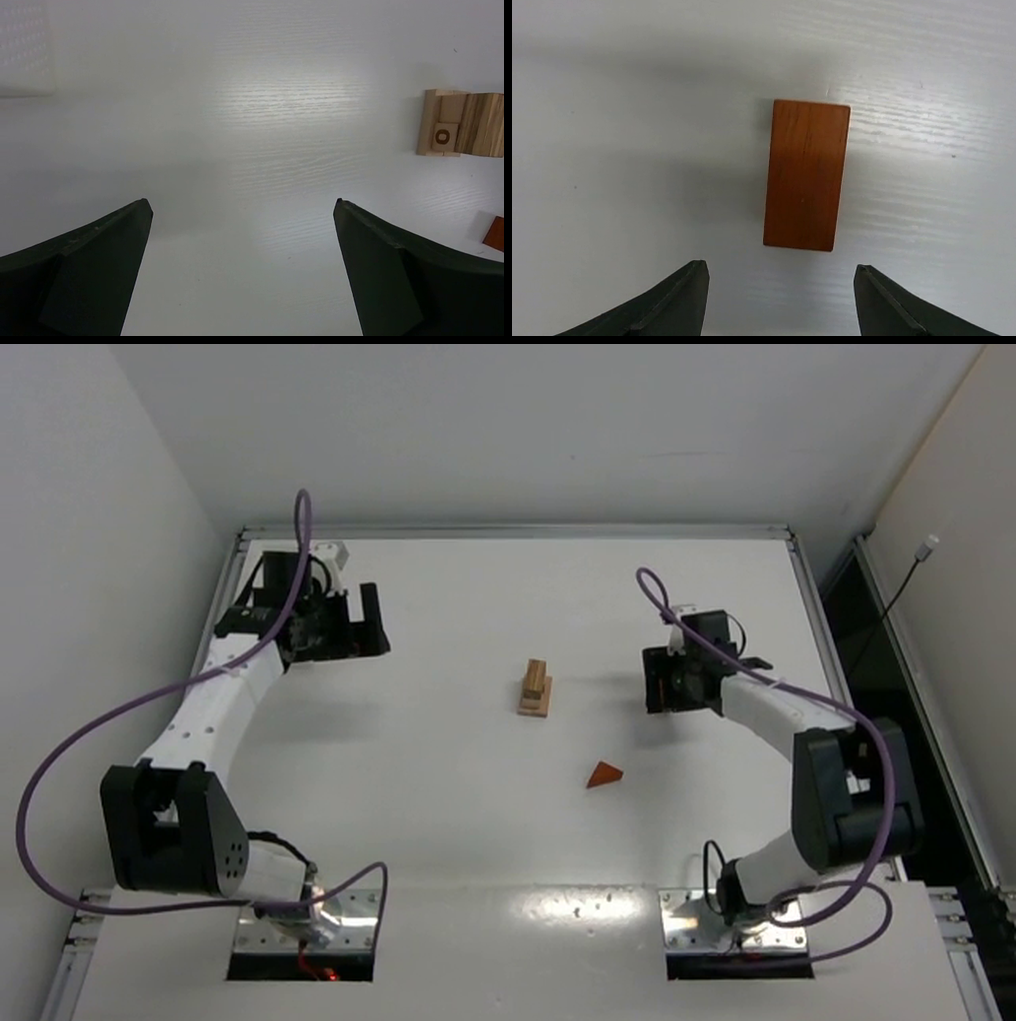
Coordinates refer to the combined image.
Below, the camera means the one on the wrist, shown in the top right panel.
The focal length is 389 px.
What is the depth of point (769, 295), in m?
0.199
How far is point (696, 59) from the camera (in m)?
0.170
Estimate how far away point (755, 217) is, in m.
0.188
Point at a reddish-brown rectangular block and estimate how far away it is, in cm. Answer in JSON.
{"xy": [805, 176], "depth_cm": 15.0}
